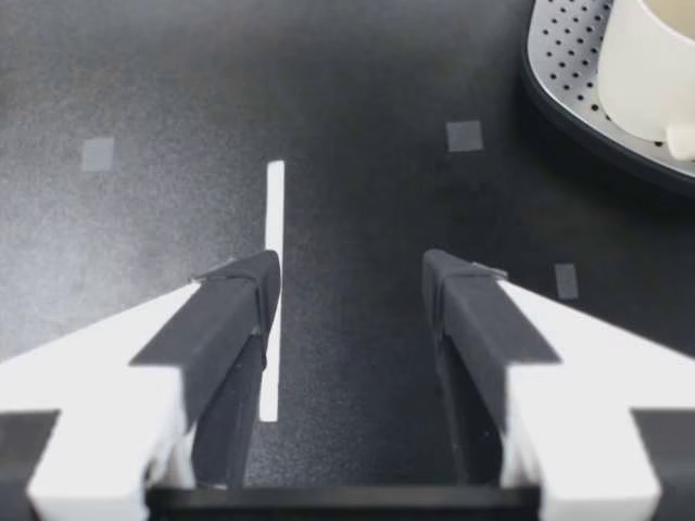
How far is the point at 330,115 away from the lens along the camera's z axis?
407mm

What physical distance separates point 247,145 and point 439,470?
0.21 metres

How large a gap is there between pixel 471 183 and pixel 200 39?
193 millimetres

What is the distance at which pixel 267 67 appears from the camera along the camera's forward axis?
1.382 ft

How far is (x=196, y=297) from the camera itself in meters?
0.09

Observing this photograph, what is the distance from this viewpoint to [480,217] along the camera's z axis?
1.244 ft

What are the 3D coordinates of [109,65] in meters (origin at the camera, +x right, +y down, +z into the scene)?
(-0.146, -0.128, 0.430)

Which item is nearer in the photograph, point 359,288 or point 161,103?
point 359,288

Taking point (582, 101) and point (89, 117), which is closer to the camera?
point (582, 101)

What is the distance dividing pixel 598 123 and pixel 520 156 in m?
0.05

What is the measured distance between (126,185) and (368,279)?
0.15 m

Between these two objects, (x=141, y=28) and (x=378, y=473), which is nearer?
(x=378, y=473)

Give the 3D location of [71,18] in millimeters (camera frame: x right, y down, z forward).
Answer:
(-176, -162, 444)

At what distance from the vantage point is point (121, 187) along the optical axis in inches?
15.83

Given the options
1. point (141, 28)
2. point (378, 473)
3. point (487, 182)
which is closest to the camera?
point (378, 473)

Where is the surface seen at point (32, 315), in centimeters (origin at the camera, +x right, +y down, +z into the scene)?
(-17.2, 2.5, 38.1)

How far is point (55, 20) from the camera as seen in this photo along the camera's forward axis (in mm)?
445

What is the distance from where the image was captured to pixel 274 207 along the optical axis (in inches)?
15.38

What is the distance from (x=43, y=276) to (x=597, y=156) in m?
0.32

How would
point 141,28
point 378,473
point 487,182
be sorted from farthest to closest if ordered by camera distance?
point 141,28 > point 487,182 > point 378,473

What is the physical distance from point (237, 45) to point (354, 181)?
0.397 feet

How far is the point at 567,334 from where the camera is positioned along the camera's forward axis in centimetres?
7.8

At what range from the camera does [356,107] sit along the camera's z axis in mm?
407
